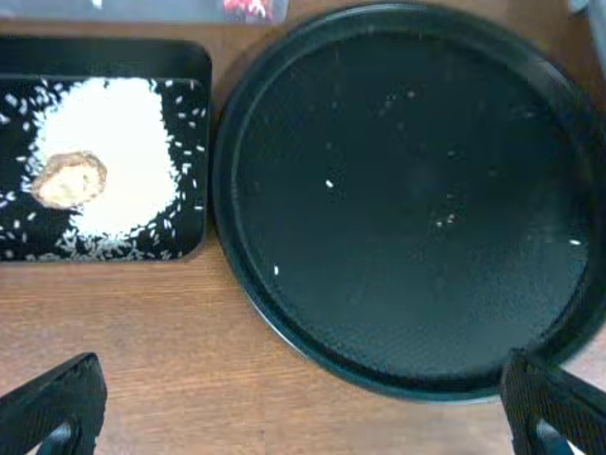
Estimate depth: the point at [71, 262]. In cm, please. approximately 31.8 cm
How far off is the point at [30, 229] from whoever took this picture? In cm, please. approximately 32.0 cm
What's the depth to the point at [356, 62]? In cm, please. approximately 39.3 cm
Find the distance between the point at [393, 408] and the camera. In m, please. approximately 0.311 m
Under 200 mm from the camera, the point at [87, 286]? no
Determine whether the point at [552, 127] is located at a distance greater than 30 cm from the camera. yes
